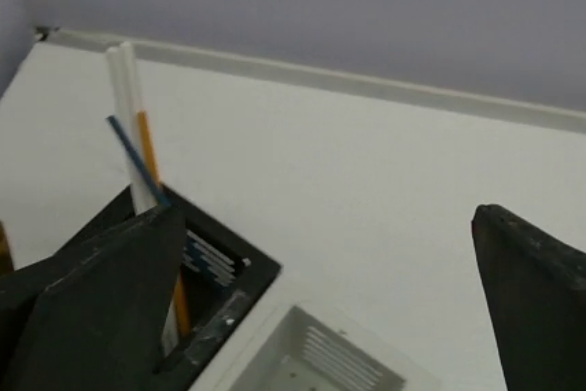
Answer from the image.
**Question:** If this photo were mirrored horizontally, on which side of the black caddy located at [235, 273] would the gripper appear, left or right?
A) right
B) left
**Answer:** B)

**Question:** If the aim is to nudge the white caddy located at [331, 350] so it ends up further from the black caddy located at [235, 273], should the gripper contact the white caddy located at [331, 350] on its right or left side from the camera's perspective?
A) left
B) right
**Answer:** A)

